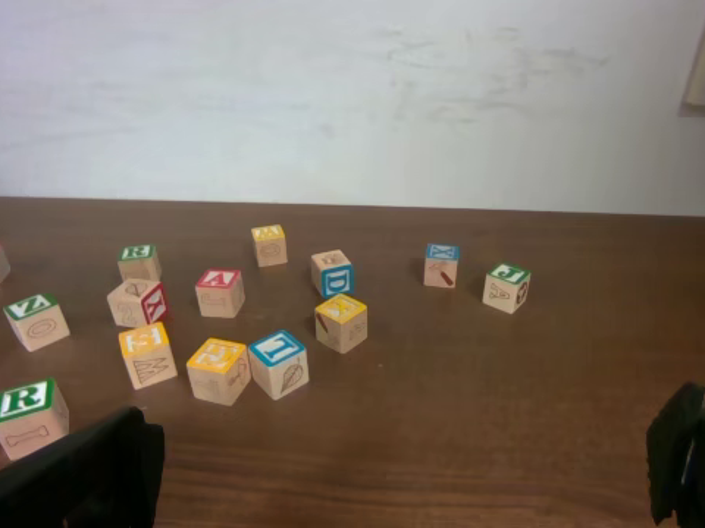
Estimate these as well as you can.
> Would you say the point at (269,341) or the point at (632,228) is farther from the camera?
Farther: the point at (632,228)
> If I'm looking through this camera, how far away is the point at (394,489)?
Somewhere near 27.5 cm.
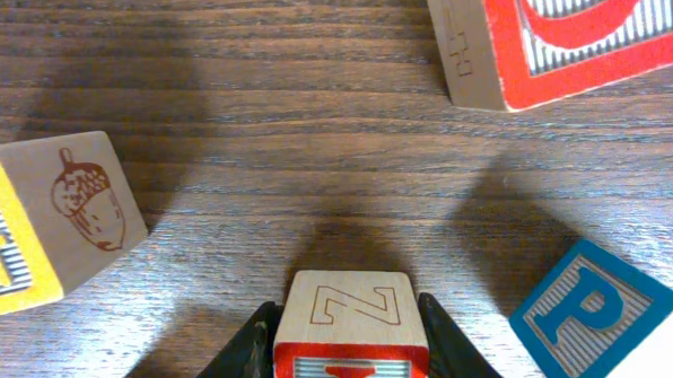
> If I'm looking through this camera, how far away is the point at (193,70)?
Somewhere near 8.9 cm.
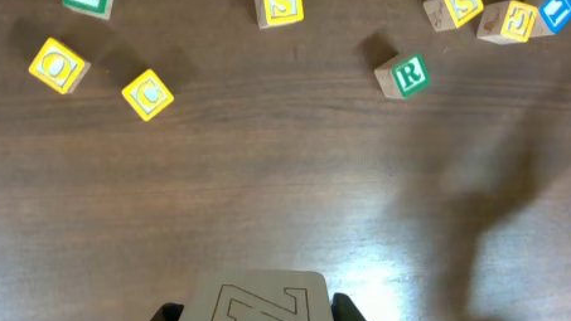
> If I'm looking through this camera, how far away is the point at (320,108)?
Somewhere near 39.1 cm.
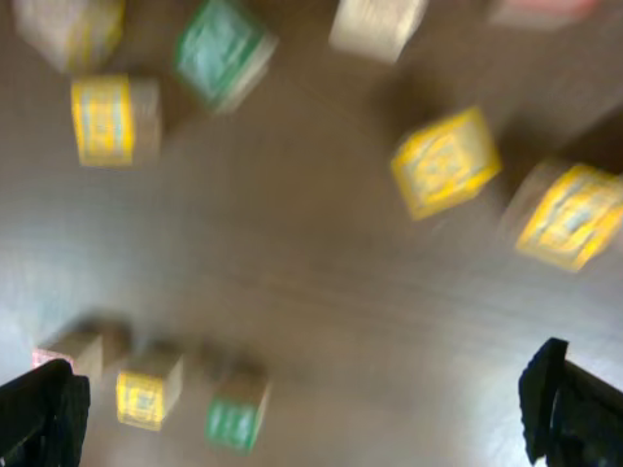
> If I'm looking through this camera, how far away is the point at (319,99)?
Somewhere near 21.4 cm.
